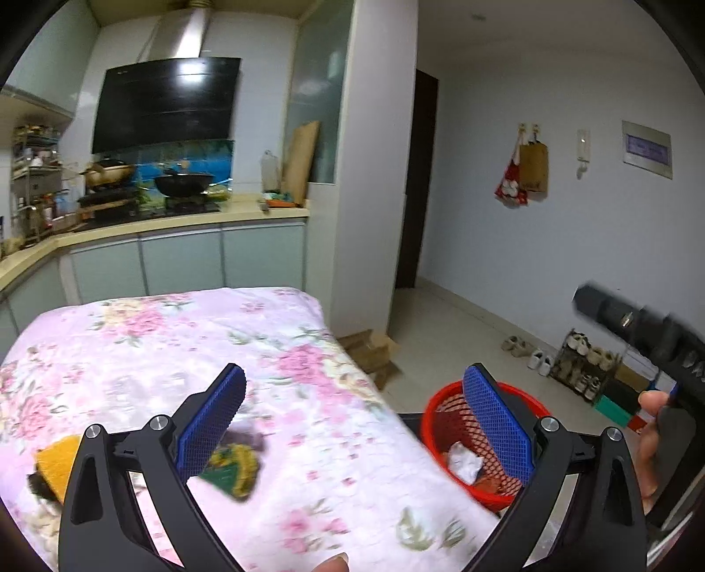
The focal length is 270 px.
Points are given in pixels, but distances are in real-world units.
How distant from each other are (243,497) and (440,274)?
2404 mm

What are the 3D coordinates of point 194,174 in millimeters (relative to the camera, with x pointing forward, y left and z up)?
(988, 705, 532)

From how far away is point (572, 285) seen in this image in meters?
1.348

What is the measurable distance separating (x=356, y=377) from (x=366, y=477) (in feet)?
0.481

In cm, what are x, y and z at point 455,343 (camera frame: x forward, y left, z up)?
(169.1, -68.3, -33.8)

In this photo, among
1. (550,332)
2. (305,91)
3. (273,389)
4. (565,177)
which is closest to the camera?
(273,389)

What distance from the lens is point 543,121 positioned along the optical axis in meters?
1.230

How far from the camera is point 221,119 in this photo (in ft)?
3.729

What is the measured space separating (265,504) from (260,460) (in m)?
0.047

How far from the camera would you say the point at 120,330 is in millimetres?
330

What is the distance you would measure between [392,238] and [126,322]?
1002mm

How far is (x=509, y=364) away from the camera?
147.4 centimetres

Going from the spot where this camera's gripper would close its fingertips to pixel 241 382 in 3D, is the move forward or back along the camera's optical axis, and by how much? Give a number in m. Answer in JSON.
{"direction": "back", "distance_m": 0.027}

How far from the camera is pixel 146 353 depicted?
12.02 inches

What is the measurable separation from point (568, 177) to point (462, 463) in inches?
71.35

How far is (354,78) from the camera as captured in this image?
0.762 meters

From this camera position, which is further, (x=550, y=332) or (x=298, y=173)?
(x=550, y=332)

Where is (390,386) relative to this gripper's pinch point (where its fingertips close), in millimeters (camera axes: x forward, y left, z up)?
(1152, -188, -429)

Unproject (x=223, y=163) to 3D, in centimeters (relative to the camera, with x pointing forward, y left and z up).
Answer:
(133.6, 75.6, 75.7)

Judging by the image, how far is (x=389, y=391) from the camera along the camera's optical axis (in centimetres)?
124.1

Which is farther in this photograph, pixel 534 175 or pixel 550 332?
pixel 550 332

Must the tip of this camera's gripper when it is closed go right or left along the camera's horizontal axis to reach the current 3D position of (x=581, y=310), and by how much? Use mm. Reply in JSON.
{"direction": "right", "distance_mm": 124}

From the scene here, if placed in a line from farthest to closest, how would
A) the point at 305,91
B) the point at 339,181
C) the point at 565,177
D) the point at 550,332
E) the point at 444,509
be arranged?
the point at 550,332 → the point at 565,177 → the point at 305,91 → the point at 339,181 → the point at 444,509

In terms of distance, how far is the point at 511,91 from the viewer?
1.334m

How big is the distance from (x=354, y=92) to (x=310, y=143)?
33.1cm

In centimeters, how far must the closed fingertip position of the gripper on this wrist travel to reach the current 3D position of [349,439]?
15.3

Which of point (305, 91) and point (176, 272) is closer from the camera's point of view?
point (176, 272)
